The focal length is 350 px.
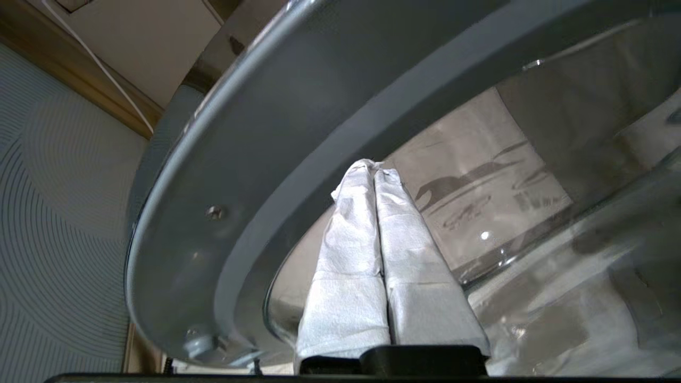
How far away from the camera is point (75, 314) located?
3.278 ft

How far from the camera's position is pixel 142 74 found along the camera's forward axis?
4.437ft

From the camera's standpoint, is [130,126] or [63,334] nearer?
[63,334]

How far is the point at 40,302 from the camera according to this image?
0.935m

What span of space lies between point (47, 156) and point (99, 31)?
1.512 feet

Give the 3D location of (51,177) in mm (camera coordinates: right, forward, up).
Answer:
(-898, 1069, 61)

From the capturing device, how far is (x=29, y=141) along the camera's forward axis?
104.9 centimetres

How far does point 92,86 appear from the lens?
130.5 centimetres

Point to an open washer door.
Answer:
[277,133]

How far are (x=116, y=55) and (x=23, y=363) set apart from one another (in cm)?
102.1

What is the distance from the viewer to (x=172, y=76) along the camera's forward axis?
137.9 cm

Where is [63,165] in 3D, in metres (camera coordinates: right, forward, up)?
(-0.899, 1.115, 0.101)

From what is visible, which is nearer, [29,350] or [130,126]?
[29,350]

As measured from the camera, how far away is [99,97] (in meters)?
1.321

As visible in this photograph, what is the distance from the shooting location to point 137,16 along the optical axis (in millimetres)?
1142

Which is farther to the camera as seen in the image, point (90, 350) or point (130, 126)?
point (130, 126)

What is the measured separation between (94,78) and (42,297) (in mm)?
820

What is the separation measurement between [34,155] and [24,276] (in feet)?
1.234
